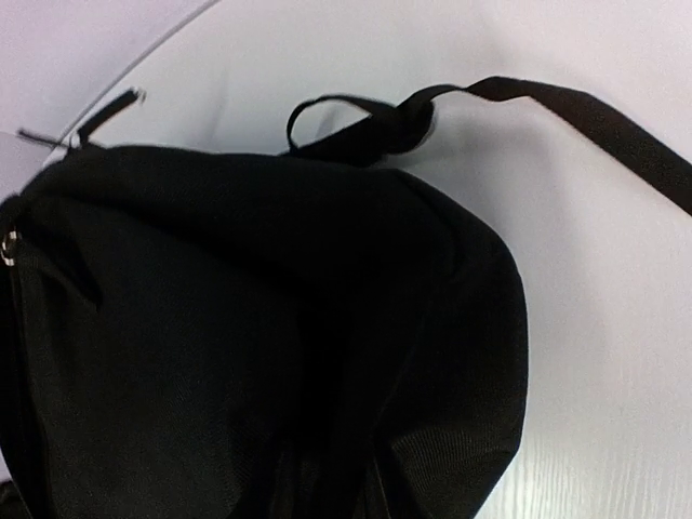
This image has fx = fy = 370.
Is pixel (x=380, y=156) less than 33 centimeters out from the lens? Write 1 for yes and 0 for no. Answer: 1
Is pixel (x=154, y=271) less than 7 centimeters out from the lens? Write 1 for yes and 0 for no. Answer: 0
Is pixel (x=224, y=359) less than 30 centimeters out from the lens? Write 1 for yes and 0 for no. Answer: 1
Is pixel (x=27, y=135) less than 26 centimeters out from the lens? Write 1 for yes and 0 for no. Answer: 0
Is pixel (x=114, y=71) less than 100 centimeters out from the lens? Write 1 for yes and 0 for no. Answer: 1
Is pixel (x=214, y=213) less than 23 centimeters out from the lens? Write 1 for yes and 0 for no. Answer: 1
